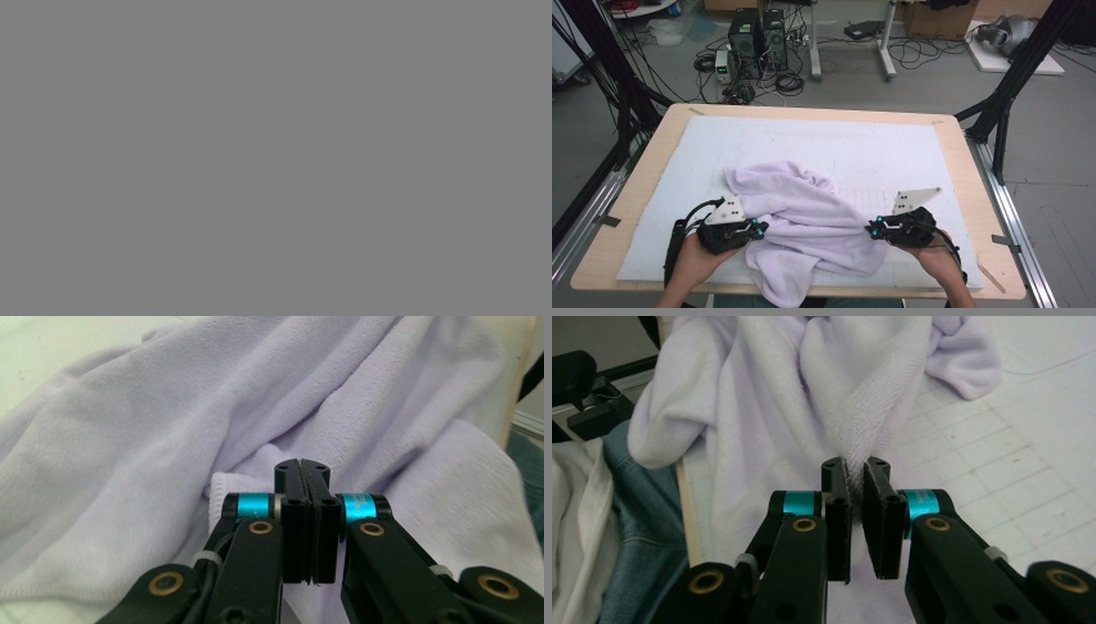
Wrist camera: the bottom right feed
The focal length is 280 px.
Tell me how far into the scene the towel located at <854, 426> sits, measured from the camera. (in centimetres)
Approximately 11.6 cm.
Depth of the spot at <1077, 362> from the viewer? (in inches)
About 9.1 in from the camera.
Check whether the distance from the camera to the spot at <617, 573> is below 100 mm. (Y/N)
N
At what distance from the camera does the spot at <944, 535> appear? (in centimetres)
The spot at <944, 535> sits about 6.3 cm away.
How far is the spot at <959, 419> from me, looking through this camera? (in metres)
The depth is 0.215 m.
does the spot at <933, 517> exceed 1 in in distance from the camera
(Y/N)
Y
